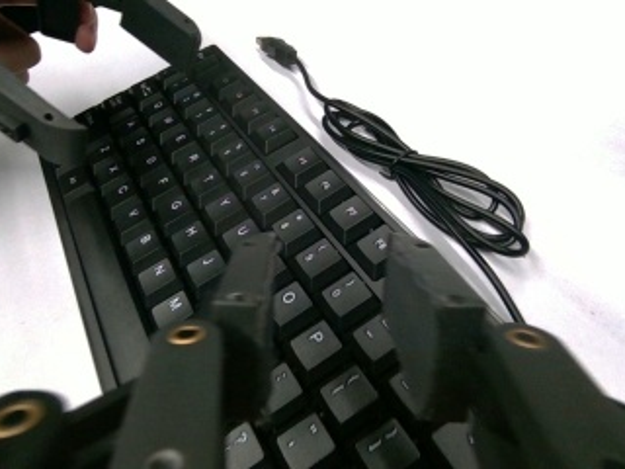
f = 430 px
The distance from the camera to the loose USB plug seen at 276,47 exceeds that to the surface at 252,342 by 20 cm.
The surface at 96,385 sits 17 cm from the camera.
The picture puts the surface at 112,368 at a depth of 15 cm.
